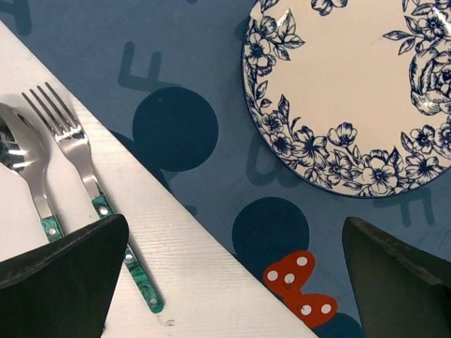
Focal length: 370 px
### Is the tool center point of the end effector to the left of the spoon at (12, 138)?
No

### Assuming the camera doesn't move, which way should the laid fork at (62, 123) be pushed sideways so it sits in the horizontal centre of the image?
right

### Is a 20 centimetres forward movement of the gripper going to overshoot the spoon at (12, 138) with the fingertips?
Yes

